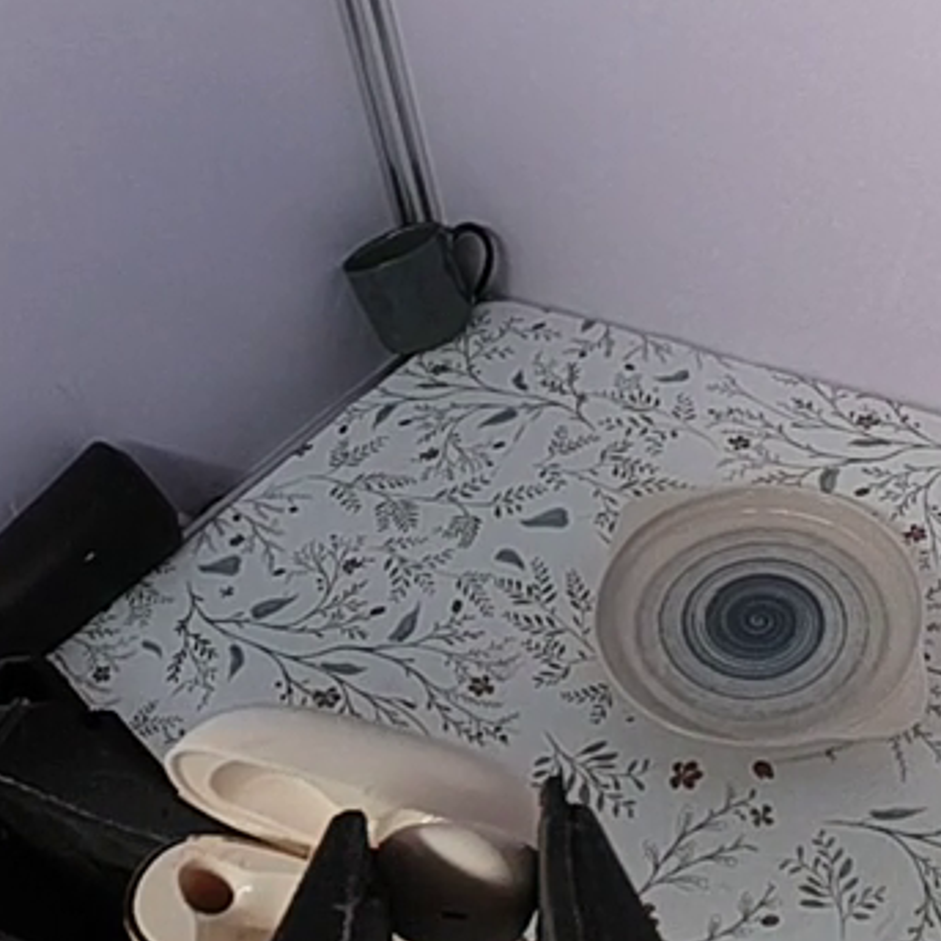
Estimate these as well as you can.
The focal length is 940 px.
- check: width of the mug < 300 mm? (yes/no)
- Yes.
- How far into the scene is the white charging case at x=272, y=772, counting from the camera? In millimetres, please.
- 109 mm.
